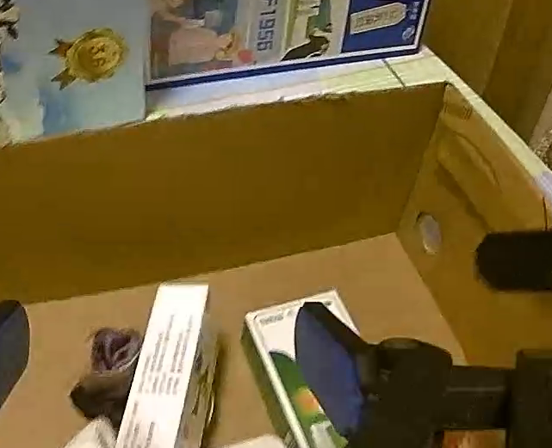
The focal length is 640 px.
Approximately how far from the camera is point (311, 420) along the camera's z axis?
1.006ft

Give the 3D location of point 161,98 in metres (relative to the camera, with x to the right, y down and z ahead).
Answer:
(-0.091, -0.101, 0.505)

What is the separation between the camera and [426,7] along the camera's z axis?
0.562 m

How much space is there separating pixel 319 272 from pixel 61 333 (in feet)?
0.533

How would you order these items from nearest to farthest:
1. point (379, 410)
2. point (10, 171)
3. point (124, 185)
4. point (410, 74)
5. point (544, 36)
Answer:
point (379, 410) → point (10, 171) → point (124, 185) → point (410, 74) → point (544, 36)

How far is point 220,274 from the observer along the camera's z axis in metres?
0.394

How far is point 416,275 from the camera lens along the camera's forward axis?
41.7 centimetres

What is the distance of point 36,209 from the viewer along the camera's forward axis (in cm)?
30.2

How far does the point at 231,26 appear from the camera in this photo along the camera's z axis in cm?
49.8

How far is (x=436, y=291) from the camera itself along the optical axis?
0.400 m

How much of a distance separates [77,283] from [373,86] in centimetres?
32.2

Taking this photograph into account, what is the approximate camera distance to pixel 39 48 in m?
0.393

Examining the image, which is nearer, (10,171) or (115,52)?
(10,171)

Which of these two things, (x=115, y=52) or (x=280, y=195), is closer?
(x=280, y=195)

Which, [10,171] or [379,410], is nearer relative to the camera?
[379,410]

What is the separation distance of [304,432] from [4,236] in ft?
0.589

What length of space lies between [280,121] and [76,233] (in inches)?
4.73

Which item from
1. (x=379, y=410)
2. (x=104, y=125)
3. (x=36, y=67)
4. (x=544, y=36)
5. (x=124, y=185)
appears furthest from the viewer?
(x=544, y=36)

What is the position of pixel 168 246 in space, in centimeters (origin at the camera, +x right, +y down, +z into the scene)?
(-6.0, 1.3, 35.9)

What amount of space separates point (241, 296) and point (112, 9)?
206 millimetres

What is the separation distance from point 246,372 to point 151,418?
9.6cm

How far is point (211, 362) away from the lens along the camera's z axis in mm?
313

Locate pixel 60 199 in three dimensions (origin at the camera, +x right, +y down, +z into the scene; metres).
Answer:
(-0.105, -0.012, 0.303)
